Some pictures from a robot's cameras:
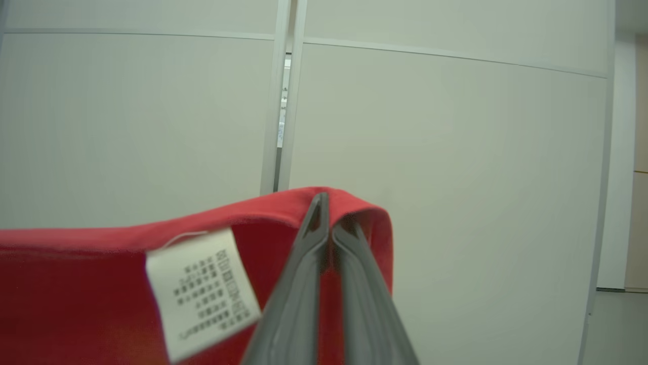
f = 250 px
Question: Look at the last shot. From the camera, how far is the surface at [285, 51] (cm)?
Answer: 72.2 cm.

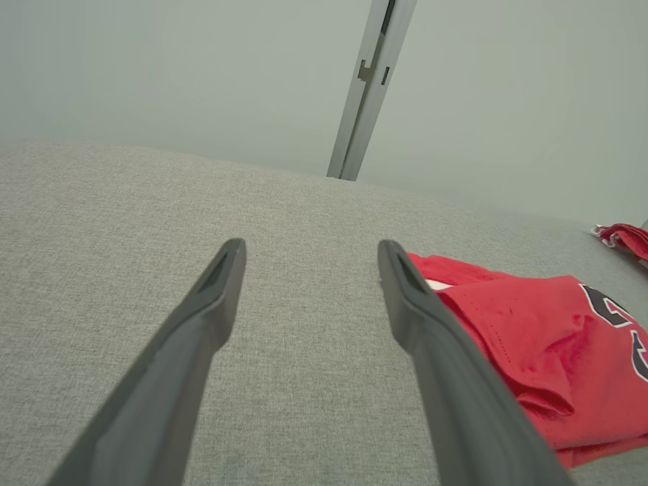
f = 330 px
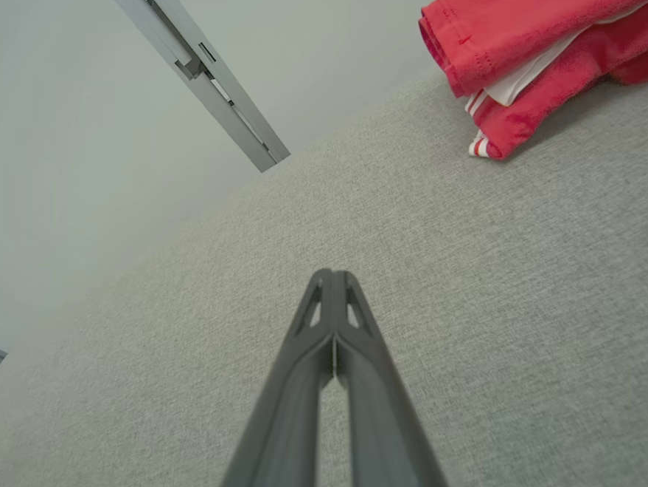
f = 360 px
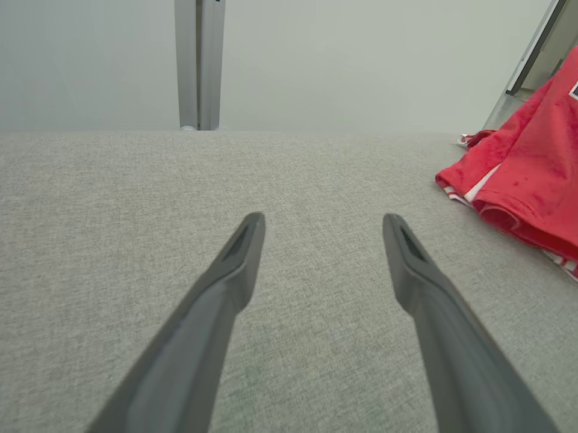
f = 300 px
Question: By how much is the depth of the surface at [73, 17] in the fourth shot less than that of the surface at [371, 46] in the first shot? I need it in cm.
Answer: 31.2 cm.

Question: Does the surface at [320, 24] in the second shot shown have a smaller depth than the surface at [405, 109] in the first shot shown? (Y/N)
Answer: Y.

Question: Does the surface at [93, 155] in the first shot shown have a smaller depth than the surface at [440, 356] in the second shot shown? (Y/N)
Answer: N.

